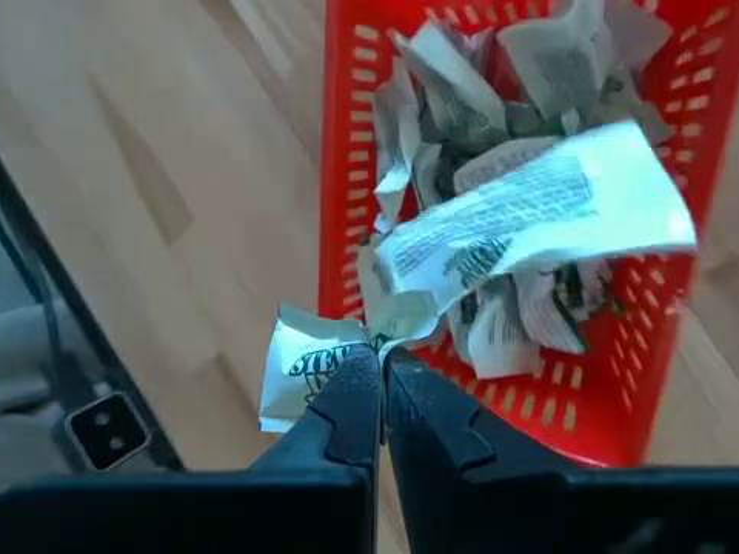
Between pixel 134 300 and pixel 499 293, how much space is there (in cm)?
25.2

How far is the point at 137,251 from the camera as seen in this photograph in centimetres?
31.7

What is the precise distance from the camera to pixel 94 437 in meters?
0.316

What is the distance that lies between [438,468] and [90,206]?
0.335 m

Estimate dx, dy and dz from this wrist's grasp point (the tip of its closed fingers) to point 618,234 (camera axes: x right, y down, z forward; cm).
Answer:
(5.2, -2.9, 0.6)

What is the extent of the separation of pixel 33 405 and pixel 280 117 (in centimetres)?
25.8

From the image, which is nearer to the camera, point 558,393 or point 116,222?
point 558,393

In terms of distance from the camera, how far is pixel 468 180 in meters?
0.166

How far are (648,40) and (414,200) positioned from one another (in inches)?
3.32

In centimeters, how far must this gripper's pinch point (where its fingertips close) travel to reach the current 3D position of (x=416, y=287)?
2.1

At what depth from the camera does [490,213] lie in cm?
12.0

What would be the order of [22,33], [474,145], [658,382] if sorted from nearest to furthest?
[658,382] → [474,145] → [22,33]

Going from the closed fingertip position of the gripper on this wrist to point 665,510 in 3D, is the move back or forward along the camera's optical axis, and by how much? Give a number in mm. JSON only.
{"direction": "back", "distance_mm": 72}

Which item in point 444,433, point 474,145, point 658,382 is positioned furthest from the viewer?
point 474,145

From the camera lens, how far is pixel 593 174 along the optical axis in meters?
0.117

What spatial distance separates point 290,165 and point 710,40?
0.570 feet

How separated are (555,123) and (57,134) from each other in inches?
12.53

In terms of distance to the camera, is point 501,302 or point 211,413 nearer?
point 501,302

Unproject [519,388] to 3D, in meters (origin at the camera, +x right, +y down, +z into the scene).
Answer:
(0.056, 0.042, 0.193)

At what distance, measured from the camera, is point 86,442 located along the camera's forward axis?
1.026 ft

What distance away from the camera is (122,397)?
340mm

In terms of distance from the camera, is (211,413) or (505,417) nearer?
(505,417)

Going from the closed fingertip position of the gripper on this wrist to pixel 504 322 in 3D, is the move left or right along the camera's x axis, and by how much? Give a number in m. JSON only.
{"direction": "right", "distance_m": 0.045}

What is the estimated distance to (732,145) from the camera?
17.5cm

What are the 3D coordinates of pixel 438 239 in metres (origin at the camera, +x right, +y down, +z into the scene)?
(0.016, -0.009, 0.120)

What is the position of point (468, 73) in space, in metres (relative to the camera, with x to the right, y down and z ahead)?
(0.030, -0.062, 0.155)

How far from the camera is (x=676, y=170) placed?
149 mm
